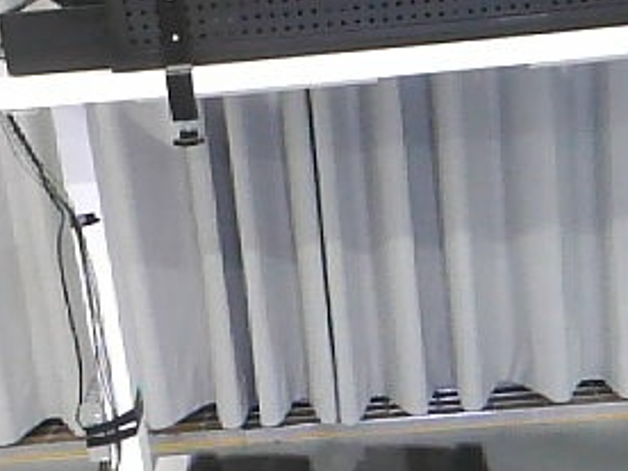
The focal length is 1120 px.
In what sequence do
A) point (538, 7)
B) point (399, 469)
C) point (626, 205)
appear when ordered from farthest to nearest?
point (626, 205)
point (538, 7)
point (399, 469)

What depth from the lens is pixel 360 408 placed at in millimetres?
2163

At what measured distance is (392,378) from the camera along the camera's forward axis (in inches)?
85.69

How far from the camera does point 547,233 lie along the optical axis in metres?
2.055

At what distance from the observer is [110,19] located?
1261 mm

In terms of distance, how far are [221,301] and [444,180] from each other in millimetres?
468

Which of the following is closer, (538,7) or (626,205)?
(538,7)

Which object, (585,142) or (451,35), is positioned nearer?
(451,35)

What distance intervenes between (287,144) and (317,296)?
0.293 m

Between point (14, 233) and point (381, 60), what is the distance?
3.659 ft

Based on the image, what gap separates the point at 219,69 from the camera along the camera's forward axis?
1.256 m

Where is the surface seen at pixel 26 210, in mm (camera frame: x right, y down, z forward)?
(-536, -46, 2114)

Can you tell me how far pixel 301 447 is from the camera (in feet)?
6.856

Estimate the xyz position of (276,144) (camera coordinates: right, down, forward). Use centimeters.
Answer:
(-6.7, -16.3, 201.5)

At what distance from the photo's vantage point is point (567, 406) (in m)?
2.154

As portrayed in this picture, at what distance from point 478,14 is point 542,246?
2.902 feet

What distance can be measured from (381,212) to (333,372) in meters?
0.323

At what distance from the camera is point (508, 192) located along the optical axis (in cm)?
206.5

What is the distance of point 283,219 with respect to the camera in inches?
81.18

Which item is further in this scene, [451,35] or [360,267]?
[360,267]

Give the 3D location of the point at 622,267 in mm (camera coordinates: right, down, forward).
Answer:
(570, 60, 2072)

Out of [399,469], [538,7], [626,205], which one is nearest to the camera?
[399,469]

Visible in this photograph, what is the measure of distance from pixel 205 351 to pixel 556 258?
2.265 feet
